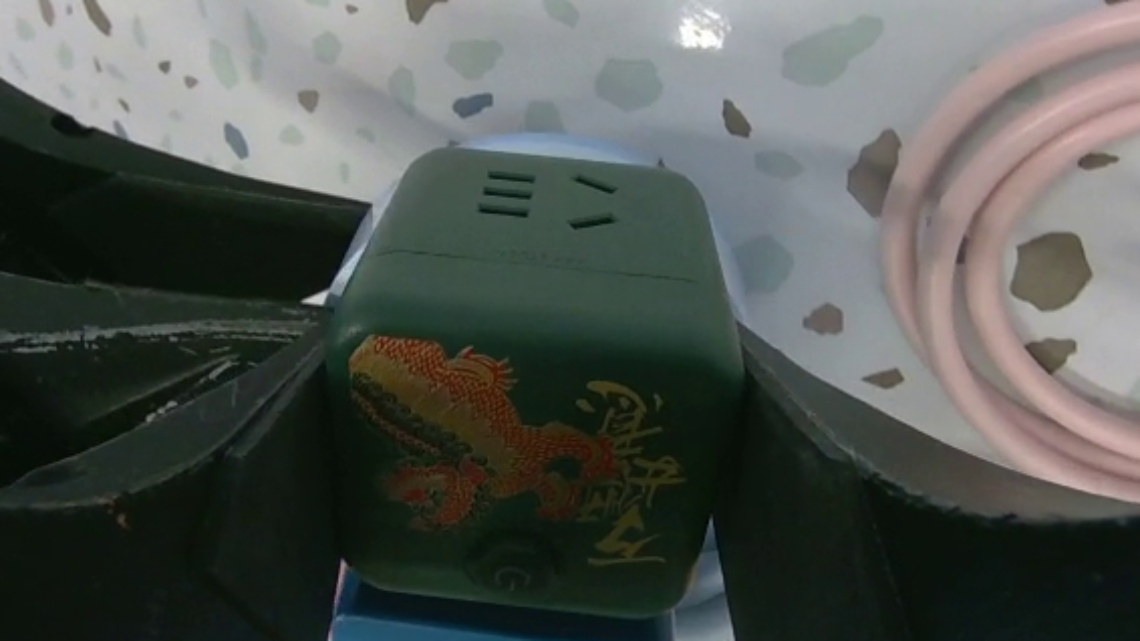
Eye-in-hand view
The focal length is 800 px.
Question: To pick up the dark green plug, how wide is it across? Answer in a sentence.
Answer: The width across the dark green plug works out to 5.4 centimeters.

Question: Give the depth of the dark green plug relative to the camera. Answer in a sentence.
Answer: The range from the camera to the dark green plug is 10.1 centimeters.

